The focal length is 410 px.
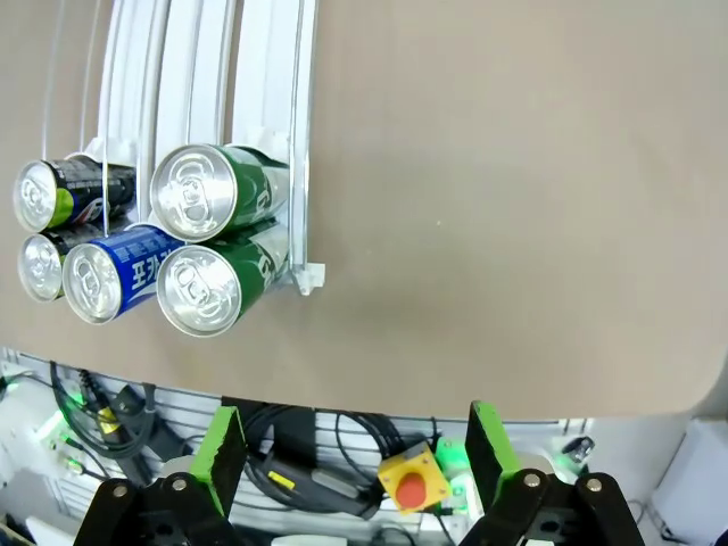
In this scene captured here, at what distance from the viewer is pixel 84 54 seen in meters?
0.31

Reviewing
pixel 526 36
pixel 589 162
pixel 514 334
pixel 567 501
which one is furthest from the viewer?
pixel 514 334

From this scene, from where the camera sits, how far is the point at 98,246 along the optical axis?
0.21 metres

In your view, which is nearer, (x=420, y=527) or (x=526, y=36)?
(x=526, y=36)

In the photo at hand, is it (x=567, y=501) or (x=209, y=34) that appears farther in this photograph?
(x=209, y=34)

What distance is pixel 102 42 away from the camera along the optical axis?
305mm

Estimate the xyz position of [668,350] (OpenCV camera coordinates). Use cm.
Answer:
(31.8, 7.0, 34.8)

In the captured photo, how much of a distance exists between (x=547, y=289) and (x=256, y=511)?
1.892 feet

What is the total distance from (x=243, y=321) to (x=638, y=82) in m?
0.43

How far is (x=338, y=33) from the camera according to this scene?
0.30m

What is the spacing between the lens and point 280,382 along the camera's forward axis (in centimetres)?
38.1

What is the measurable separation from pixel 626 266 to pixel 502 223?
13.2 centimetres

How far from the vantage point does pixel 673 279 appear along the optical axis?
0.33 metres

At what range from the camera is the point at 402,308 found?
13.95 inches

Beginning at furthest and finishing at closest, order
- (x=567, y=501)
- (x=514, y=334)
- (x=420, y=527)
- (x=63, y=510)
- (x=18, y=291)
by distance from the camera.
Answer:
(x=63, y=510) > (x=420, y=527) > (x=18, y=291) > (x=514, y=334) > (x=567, y=501)

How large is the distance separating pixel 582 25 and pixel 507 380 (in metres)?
0.34

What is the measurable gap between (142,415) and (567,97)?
0.69 meters

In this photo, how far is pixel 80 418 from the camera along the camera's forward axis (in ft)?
1.87

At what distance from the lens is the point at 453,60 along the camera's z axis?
0.982 feet

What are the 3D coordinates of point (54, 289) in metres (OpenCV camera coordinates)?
(-0.224, 0.004, 0.239)

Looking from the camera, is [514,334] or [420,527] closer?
[514,334]

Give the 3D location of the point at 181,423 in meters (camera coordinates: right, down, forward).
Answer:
(-0.286, 0.218, 0.578)

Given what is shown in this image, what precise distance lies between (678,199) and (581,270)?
12.9cm
